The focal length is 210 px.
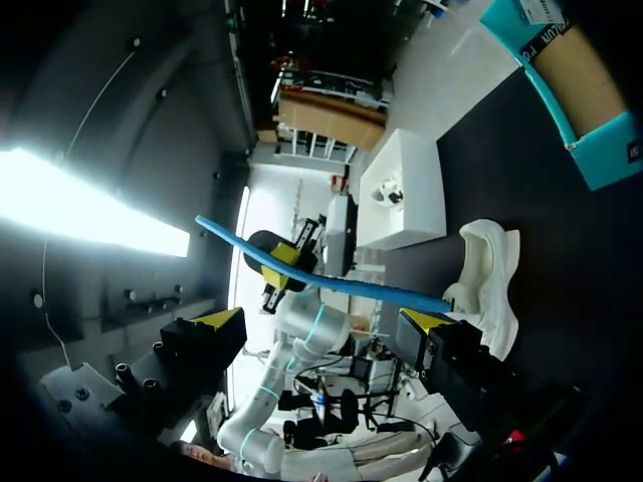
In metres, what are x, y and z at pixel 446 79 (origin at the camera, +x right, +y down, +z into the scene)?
(1.201, -1.530, 1.385)

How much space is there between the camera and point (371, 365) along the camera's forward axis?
1740mm

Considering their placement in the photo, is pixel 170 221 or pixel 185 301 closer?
pixel 170 221

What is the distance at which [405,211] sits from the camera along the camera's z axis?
0.481m

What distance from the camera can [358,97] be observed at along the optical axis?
111.67 inches

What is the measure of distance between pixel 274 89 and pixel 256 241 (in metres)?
4.633

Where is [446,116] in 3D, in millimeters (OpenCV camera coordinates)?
(1137, -1105, 1493)

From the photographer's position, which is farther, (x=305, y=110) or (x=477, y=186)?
(x=305, y=110)

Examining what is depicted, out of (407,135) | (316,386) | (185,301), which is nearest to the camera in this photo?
(407,135)

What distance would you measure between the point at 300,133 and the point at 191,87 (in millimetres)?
2593

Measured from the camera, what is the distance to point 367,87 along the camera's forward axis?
2.800 metres

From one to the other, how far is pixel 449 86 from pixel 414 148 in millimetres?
1715

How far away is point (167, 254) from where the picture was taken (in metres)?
1.756

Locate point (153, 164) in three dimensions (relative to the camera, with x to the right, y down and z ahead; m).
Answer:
(-2.492, -1.064, 2.247)

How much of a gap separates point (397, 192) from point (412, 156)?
0.576 ft

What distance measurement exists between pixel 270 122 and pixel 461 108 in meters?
4.154

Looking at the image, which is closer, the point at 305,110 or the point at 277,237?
the point at 277,237

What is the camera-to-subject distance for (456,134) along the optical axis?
45.2 cm

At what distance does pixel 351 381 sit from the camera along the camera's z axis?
6.868ft

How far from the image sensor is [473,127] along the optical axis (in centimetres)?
38.0

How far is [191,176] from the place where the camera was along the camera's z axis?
3450 millimetres

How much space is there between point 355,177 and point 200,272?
411.3cm

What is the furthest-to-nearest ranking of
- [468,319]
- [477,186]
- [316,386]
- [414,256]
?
[316,386], [414,256], [477,186], [468,319]
